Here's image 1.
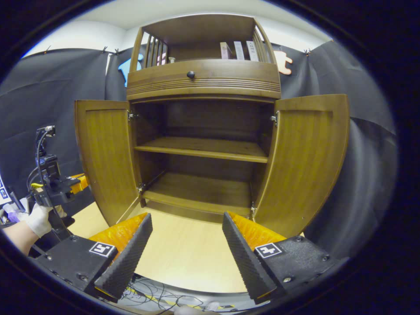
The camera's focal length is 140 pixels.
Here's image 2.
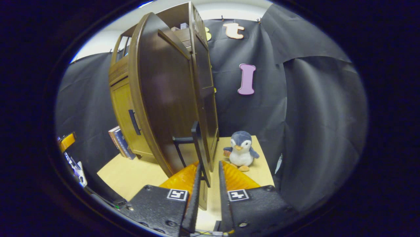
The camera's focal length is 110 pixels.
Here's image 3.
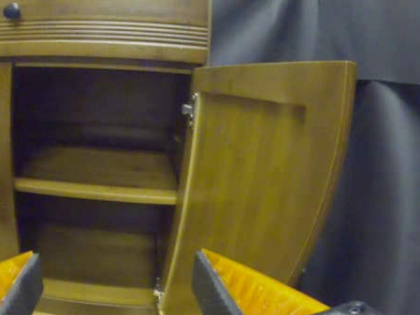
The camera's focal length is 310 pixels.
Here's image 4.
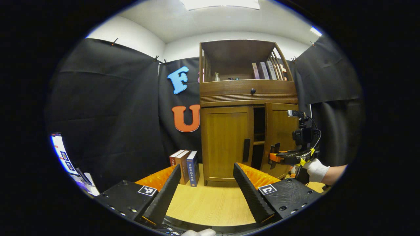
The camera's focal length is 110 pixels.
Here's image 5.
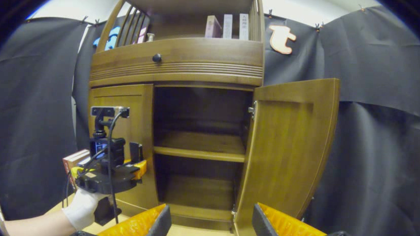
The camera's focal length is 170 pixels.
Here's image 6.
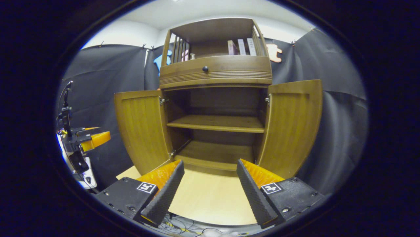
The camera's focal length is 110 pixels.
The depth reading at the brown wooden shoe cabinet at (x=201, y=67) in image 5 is 0.42 m.
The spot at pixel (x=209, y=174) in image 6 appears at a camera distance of 0.62 m.
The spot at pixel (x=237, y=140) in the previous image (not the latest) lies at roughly 0.65 m from the camera.
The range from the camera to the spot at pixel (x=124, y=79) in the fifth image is 0.44 m.
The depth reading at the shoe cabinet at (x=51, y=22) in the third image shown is 0.34 m.
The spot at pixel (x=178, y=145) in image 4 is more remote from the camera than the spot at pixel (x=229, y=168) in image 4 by 0.50 m.
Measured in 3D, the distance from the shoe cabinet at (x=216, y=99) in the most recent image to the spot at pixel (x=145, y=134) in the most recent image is 0.61 m.
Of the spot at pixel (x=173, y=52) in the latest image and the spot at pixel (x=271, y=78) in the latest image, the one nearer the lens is the spot at pixel (x=271, y=78) in the latest image.
